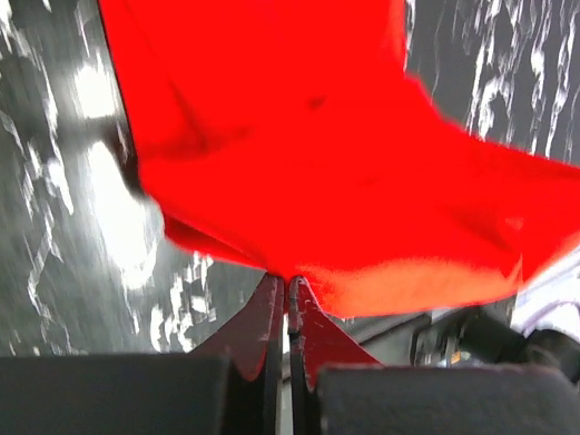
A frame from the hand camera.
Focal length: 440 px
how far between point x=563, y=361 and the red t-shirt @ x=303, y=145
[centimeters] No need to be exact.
37 centimeters
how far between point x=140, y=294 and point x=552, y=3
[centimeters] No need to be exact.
49 centimeters
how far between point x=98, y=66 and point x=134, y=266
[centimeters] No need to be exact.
13 centimeters
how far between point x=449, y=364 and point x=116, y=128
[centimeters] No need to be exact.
49 centimeters
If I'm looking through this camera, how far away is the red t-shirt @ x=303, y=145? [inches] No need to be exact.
12 inches
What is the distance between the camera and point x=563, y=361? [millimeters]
442 millimeters
